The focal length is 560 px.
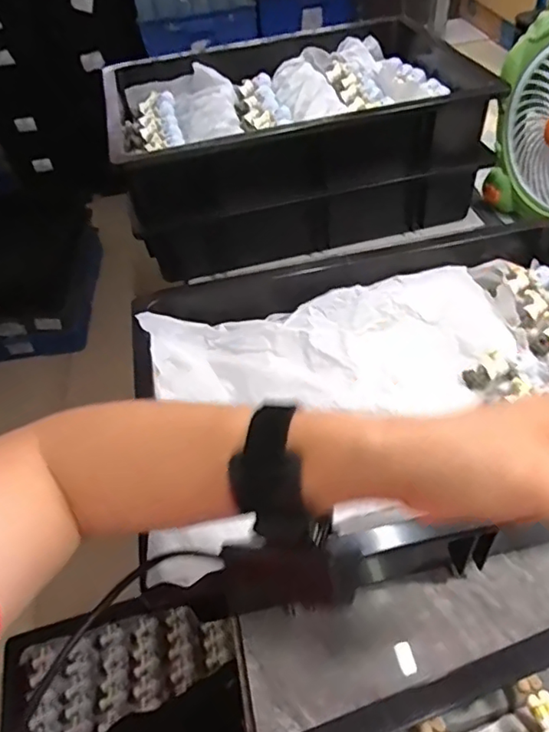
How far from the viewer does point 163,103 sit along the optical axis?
0.833 meters

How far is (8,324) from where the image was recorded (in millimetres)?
2627

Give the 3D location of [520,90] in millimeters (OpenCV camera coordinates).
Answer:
(290, -325, 661)

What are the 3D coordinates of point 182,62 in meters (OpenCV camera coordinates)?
(-0.146, -0.482, 0.891)

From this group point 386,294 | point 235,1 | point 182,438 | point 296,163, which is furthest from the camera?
point 235,1

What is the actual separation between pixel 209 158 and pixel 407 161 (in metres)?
0.231

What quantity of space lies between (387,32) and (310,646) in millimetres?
838

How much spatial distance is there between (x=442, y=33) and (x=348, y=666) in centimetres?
130.4

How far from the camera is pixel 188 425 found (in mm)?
285

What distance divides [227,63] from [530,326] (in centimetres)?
66.4

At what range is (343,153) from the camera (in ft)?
2.048

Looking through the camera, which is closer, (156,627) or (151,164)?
(151,164)

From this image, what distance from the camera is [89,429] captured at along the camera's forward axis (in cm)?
31.3

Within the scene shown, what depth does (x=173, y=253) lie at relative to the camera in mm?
699

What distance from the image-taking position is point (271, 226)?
0.695 metres

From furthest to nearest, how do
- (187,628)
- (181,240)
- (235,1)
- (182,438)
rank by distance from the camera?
(235,1) > (187,628) > (181,240) > (182,438)

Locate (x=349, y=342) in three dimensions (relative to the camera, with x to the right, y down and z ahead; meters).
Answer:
(0.071, -0.022, 0.534)

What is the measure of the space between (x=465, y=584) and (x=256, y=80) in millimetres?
734

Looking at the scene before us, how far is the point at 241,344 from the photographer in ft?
1.854

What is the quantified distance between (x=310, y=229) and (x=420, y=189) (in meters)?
0.141

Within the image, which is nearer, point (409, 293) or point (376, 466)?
point (376, 466)

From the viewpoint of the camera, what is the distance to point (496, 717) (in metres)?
0.335

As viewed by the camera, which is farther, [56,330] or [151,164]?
[56,330]
